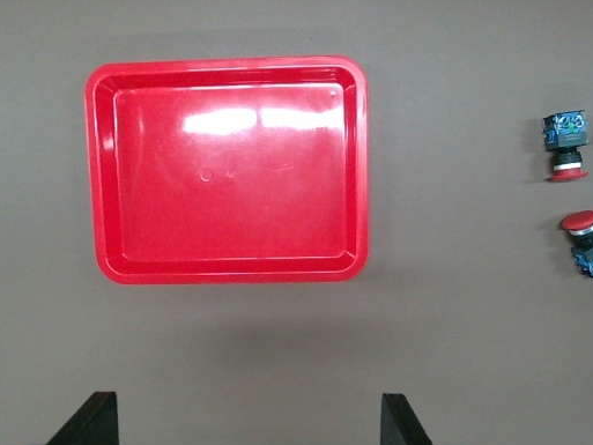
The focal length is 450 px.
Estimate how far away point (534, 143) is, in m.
0.542
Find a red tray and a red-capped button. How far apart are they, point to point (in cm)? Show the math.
Red tray: pixel (230, 162), depth ≈ 55.5 cm
Red-capped button: pixel (582, 220), depth ≈ 52.7 cm
Offset across the image ≈ 42.5 cm
Depth offset = 55.5 - 52.7 = 2.8 cm
Straight-line distance = sqrt(offset across the image^2 + depth offset^2) = sqrt(42.5^2 + 2.8^2) = 42.6 cm
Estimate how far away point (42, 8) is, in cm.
54.0
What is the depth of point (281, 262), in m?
0.561
